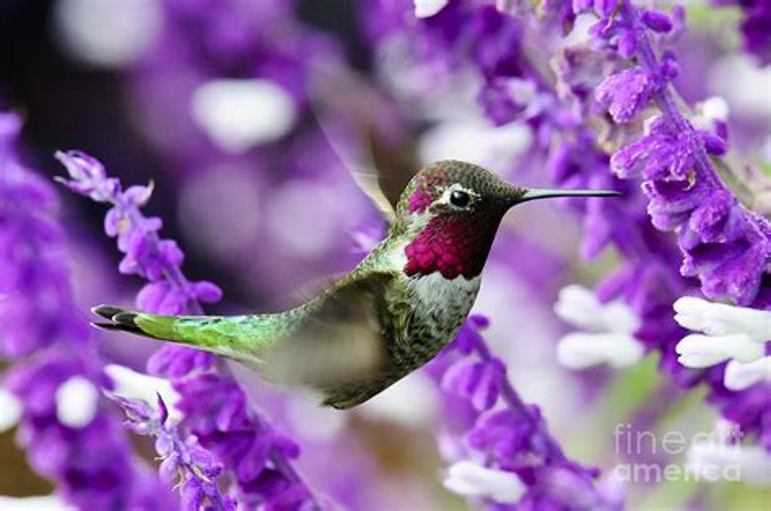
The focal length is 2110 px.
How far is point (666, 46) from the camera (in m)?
0.404
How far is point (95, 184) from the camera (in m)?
0.401
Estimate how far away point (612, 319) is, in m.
0.451
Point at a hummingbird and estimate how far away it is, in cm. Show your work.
Position in the image: (371, 296)
Endpoints: (98, 326), (615, 194)
Span in pixels = √((615 − 98)² + (326 − 194)²) = 534 px
Actual span ≈ 9.6 cm
Distance from the camera = focal length × actual span / span in pixels = 2110 × 9.6 / 534 = 37.9 cm
